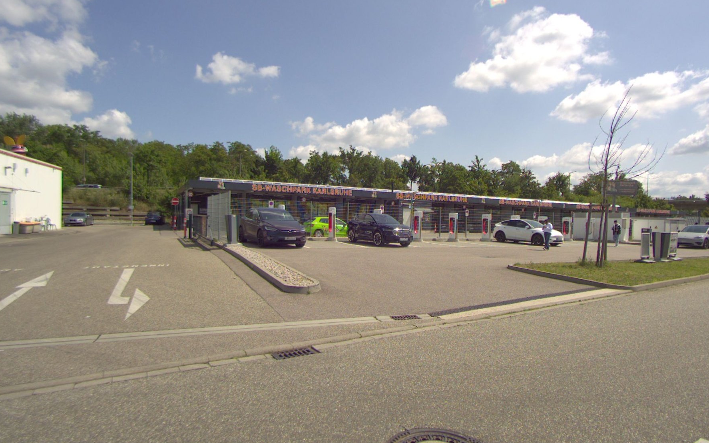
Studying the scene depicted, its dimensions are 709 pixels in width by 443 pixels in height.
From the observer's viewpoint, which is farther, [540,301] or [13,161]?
[13,161]

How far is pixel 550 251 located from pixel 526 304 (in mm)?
13129

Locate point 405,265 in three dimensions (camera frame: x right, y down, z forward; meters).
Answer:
(1.56, 1.27, 11.90)

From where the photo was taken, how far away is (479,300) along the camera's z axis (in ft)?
25.3

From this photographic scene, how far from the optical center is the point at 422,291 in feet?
27.7

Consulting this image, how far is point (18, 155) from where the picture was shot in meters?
23.2

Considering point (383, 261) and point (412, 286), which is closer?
point (412, 286)

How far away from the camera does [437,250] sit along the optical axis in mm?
17415

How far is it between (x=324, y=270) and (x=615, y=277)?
759cm

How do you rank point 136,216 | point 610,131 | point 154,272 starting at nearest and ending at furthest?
point 154,272 → point 610,131 → point 136,216

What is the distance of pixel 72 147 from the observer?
259 feet

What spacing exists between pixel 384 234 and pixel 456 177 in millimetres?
61924

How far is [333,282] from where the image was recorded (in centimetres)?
874

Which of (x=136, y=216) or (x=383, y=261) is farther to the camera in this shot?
(x=136, y=216)

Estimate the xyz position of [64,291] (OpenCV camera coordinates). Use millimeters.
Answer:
(-5333, 1240, 7264)

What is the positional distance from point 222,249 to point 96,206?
143ft

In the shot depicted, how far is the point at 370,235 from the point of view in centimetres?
1999

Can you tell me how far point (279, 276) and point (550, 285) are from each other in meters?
6.43

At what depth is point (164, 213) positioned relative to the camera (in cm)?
5120

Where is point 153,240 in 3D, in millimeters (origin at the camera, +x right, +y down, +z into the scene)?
(-9031, 814, 17730)

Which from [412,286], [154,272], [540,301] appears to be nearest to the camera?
[540,301]

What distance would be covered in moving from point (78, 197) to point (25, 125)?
41675 mm

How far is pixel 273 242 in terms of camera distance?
17864 mm
